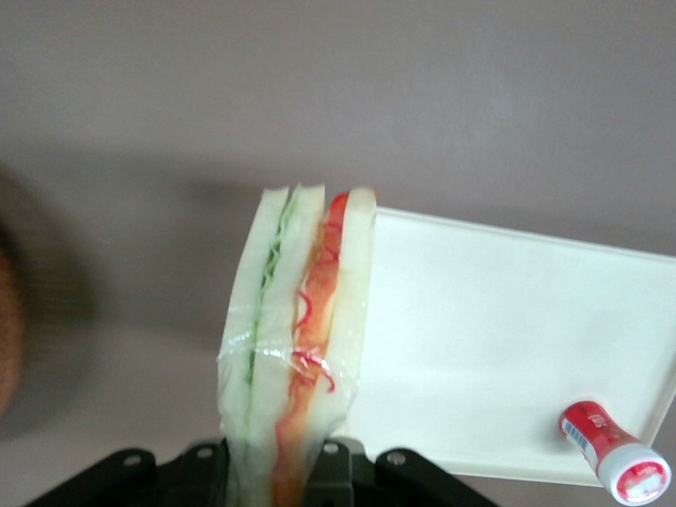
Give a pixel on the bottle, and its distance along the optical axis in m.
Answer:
(615, 451), 0.354 m

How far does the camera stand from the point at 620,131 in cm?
36.3

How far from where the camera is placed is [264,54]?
0.326 meters

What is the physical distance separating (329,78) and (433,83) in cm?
8.8

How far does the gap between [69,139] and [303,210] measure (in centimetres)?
27.9

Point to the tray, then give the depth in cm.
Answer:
[496,350], 40.7 cm

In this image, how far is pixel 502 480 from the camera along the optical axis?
0.452 metres

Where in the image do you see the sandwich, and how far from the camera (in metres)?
[301, 350], 0.131 metres

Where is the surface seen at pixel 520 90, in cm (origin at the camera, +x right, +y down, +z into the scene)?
(15.3, -14.4, 34.8)

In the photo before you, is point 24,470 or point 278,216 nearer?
point 278,216

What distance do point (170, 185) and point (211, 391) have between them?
0.200 metres

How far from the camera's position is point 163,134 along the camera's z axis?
1.102 ft

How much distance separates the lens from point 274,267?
148mm

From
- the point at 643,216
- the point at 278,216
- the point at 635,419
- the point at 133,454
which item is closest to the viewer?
the point at 133,454

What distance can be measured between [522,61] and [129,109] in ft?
1.072

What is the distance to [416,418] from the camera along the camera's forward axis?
422 millimetres

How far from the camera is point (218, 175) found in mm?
348

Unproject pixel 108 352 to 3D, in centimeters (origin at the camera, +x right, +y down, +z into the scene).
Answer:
(-21.7, 8.7, 38.0)

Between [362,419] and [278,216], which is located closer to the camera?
[278,216]

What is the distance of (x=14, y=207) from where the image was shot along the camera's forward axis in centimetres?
34.1
